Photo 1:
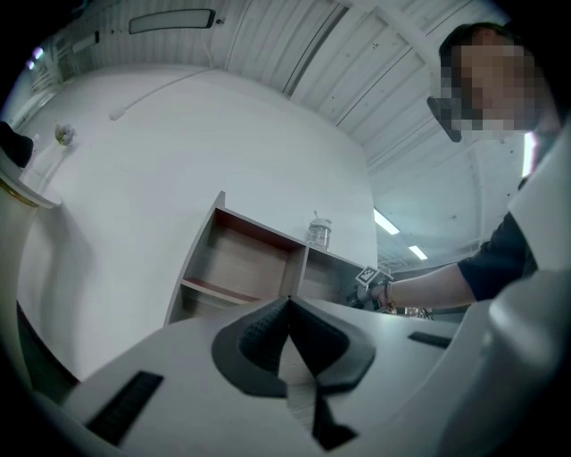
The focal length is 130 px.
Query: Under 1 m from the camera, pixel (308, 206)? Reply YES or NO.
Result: YES
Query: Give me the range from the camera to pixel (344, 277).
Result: 0.605 m
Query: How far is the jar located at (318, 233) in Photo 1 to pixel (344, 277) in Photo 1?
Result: 0.279 m
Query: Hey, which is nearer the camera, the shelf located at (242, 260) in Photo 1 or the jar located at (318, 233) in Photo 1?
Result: The shelf
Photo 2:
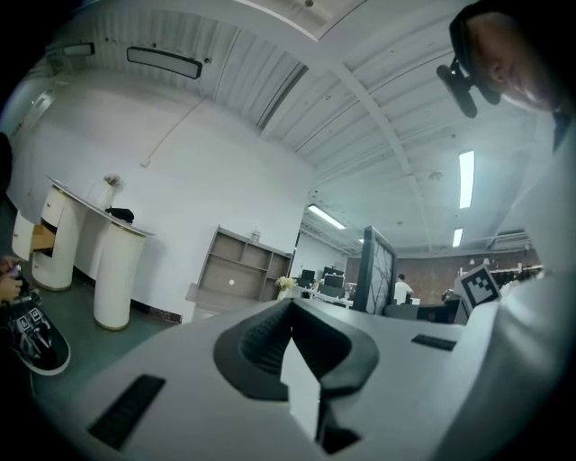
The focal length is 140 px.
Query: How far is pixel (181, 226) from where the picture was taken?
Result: 1.107 m
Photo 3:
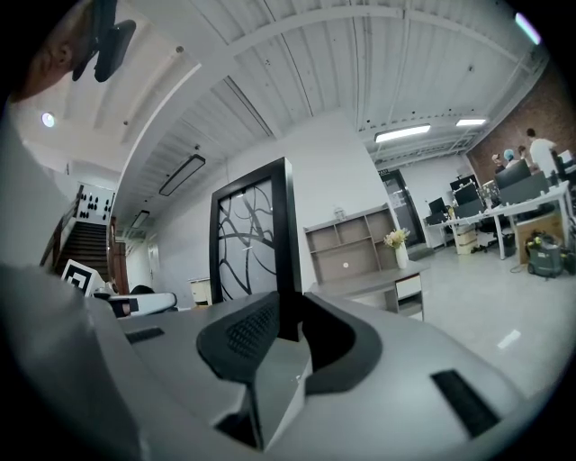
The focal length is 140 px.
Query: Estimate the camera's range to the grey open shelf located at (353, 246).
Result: 1.336 m
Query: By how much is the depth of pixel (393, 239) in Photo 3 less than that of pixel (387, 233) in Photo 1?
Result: 2.021 m
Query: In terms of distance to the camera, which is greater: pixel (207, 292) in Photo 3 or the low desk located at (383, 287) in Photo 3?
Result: Pixel (207, 292) in Photo 3
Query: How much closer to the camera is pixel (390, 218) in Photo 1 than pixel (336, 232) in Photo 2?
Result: 2.177 m
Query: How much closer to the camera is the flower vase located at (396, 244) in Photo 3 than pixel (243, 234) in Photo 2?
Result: 0.521 m
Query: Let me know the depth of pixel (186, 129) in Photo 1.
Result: 0.513 m
